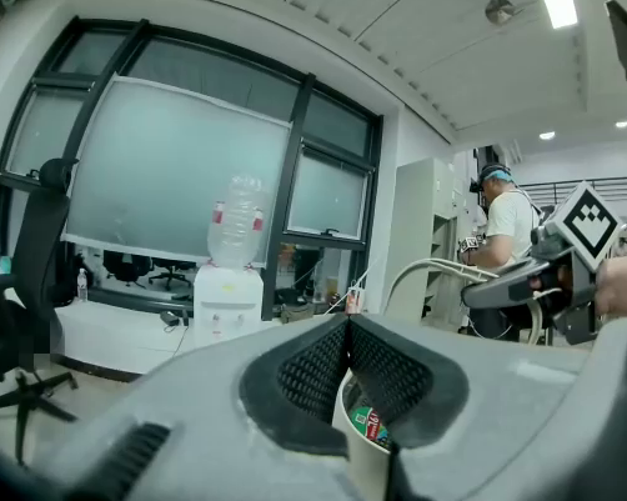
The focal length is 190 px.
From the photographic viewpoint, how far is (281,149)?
1.44m

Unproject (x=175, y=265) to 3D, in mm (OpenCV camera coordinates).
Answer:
(-1100, 145, 1393)

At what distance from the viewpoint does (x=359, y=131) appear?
72.05 inches

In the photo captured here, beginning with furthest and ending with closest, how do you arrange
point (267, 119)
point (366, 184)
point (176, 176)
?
point (366, 184) → point (267, 119) → point (176, 176)

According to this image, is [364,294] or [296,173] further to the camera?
[364,294]

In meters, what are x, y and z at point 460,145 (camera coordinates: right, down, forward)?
(2.092, -1.488, 1.932)

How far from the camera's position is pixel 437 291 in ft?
4.60

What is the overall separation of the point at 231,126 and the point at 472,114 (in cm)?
280.0

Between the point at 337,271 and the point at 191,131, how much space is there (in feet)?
6.07

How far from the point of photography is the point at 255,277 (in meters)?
0.94

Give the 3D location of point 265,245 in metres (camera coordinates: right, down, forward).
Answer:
(-0.383, -0.036, 1.510)

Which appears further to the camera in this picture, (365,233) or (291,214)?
(365,233)

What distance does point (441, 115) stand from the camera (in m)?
1.75

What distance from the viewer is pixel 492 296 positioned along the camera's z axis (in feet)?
0.47

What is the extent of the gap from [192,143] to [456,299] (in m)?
2.39

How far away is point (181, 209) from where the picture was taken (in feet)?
3.99

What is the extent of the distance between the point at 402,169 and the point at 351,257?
107.5 cm

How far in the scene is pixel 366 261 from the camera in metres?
1.86

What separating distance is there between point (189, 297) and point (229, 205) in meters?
1.07

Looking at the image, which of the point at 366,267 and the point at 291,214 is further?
the point at 366,267

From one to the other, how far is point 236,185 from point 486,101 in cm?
273.4

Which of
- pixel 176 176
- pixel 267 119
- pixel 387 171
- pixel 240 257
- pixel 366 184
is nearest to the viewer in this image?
pixel 240 257

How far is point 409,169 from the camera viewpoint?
4.704ft
